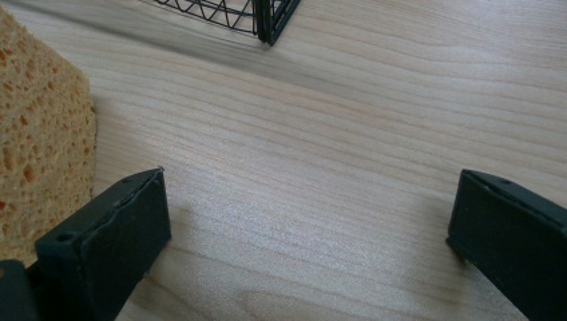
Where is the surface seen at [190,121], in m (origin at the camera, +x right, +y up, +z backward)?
(-0.037, 0.016, -0.116)

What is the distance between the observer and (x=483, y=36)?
13.6 cm

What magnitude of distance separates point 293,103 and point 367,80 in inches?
1.34

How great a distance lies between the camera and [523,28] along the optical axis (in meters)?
0.14

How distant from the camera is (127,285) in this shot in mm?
66

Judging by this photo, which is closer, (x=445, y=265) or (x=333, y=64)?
(x=445, y=265)

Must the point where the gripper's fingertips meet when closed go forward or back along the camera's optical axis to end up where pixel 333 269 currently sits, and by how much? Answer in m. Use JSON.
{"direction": "back", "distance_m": 0.021}

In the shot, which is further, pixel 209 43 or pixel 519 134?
pixel 209 43

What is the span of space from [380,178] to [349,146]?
0.054ft

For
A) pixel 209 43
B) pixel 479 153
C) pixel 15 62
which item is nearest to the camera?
pixel 15 62

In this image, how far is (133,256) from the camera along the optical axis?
0.220ft

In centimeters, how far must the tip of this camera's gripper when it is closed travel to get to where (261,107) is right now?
3.4

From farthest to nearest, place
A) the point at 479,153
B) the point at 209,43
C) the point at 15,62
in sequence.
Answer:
1. the point at 209,43
2. the point at 479,153
3. the point at 15,62

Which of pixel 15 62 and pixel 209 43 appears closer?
pixel 15 62

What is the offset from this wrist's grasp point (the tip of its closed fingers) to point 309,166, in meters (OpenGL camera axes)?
(0.001, 0.004, 0.006)

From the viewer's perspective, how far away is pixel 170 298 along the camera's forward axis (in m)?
0.09

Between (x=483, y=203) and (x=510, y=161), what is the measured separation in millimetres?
51

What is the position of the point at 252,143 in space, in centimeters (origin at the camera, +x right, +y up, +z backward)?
(-1.2, 0.6, -11.1)

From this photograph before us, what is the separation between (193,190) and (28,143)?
4.7 cm

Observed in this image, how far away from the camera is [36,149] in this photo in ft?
0.27

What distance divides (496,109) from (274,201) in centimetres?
9.8

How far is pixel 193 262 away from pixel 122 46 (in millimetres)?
107

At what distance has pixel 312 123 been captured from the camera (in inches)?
4.52

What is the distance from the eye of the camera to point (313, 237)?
9.6cm

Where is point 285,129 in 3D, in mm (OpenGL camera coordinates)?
(1, 12, -114)

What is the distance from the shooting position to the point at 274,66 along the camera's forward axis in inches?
5.05

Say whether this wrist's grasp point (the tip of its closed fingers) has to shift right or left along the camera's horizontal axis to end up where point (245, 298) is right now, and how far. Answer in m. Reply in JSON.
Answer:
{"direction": "left", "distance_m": 0.020}
